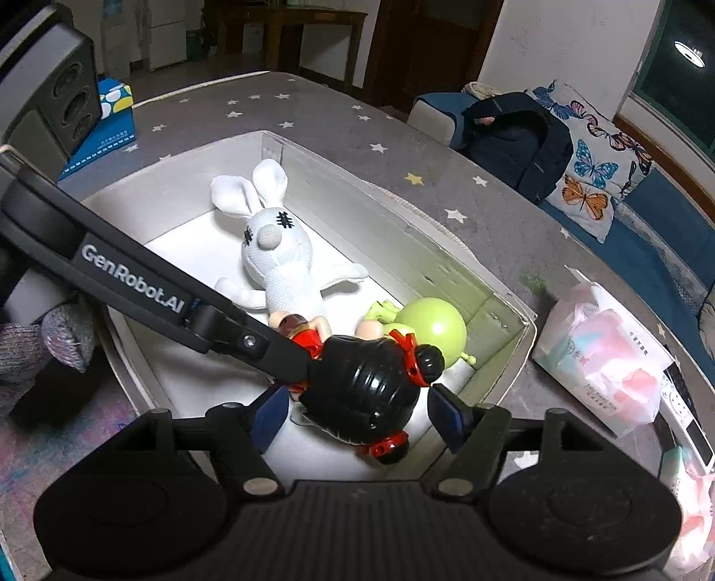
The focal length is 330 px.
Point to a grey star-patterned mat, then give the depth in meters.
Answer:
(340, 130), 0.444 meters

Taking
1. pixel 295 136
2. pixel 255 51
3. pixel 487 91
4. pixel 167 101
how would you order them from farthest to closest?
pixel 255 51, pixel 487 91, pixel 167 101, pixel 295 136

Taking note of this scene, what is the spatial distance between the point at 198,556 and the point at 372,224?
23.3cm

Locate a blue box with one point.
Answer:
(107, 130)

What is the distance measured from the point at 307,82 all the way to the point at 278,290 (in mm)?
614

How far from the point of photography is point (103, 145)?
32.9 cm

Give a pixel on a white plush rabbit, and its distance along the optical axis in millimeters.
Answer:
(277, 264), 215 millimeters

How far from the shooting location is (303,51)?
7.396 feet

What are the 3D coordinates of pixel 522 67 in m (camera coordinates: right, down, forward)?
(0.906, -1.343, 1.305)

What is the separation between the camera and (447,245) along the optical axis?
21.6 cm

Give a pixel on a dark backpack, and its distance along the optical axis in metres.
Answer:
[519, 139], 0.979 metres

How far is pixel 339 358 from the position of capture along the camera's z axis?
0.461 ft

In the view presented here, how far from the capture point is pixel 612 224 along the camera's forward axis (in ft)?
3.861

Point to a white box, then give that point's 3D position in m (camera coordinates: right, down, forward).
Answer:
[505, 295], at (0.093, -0.009, 0.196)

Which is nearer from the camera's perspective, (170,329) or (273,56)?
(170,329)

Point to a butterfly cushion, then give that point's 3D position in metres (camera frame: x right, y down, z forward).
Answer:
(590, 170), at (0.981, -0.590, 1.060)

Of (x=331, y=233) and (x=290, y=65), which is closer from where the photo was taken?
(x=331, y=233)

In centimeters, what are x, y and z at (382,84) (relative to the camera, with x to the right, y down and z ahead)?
(18.0, -171.3, 209.6)

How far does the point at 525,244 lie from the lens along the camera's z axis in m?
0.354

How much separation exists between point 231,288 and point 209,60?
4.441m

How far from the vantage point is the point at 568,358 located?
0.706 ft

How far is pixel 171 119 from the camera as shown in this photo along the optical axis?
0.418 meters

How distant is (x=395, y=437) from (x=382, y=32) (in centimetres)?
255.9
